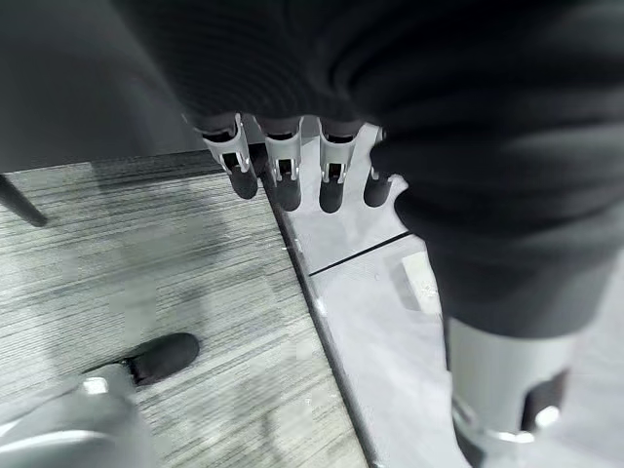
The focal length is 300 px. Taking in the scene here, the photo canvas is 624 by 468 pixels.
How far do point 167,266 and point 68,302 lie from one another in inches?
6.06

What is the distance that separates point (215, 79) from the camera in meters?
0.078

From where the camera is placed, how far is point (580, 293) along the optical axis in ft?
0.214

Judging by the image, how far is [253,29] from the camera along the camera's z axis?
2.43 inches

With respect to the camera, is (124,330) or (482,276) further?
(124,330)

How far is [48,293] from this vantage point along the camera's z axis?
0.485 m

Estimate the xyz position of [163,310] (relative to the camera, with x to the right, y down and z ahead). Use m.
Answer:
(-0.282, 0.107, 0.553)

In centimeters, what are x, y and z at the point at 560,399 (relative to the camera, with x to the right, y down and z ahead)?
(6.5, 4.0, 8.3)

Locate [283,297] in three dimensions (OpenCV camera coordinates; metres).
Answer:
(-0.079, 0.102, 0.661)

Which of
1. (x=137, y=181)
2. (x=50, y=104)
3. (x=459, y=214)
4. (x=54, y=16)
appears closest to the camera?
(x=459, y=214)

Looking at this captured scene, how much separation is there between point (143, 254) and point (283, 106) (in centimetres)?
56.9

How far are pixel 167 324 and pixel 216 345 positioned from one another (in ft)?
0.319

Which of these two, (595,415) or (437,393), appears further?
(437,393)

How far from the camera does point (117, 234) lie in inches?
21.56

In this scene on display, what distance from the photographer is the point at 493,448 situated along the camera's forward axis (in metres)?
0.092

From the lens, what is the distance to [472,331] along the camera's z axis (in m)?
0.080

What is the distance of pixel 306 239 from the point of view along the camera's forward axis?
629mm

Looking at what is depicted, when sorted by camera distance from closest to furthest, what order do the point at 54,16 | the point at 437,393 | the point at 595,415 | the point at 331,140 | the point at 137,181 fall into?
the point at 331,140 → the point at 54,16 → the point at 595,415 → the point at 437,393 → the point at 137,181

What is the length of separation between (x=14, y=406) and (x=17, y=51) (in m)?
0.508

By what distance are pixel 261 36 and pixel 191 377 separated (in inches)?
23.53

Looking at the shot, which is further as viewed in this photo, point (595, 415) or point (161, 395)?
point (161, 395)

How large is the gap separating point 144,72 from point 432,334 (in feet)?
1.387

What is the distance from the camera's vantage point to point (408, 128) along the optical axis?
6.2 centimetres
